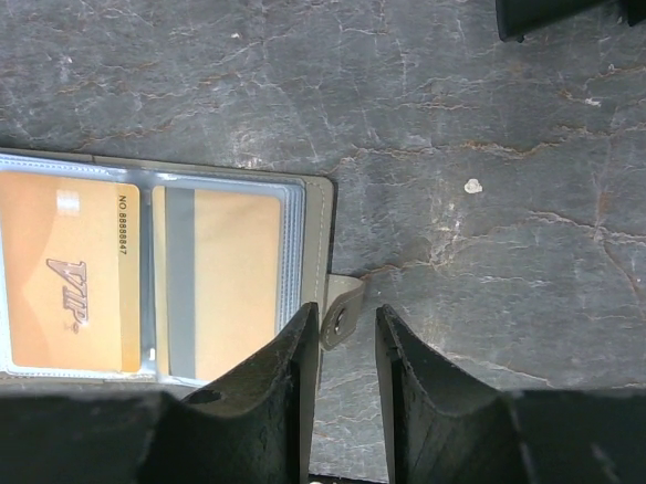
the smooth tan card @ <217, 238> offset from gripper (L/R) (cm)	left 5.5
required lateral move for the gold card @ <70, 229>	left
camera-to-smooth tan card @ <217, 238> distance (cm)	18.5
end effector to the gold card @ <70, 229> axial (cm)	4.6
